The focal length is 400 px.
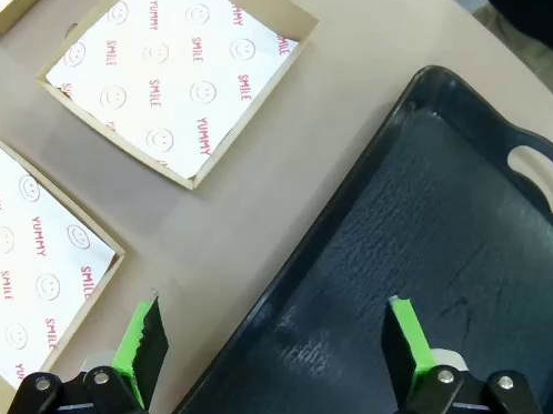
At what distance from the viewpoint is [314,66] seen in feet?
0.911

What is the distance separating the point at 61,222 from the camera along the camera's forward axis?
23.3 centimetres

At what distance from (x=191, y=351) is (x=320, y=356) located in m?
0.081

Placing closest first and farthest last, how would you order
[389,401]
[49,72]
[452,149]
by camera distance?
1. [49,72]
2. [389,401]
3. [452,149]

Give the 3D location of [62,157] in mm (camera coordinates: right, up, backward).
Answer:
(-142, 33, -241)

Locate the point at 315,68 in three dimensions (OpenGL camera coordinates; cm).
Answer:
(2.9, 9.9, -27.8)

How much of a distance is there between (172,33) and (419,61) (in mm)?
191

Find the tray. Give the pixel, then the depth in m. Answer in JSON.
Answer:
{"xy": [442, 258], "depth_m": 0.267}

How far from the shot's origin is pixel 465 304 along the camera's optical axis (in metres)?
0.265

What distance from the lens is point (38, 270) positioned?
8.99 inches

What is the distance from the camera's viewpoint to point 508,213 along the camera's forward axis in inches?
11.14

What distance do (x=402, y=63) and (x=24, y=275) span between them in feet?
1.026

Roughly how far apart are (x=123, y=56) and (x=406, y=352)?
25.4cm

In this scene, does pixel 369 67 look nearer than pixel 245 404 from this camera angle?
No

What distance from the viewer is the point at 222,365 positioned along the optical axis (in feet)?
0.722

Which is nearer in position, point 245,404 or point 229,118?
point 245,404

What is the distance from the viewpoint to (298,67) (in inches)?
10.85

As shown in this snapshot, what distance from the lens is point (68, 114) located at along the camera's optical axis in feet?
0.805
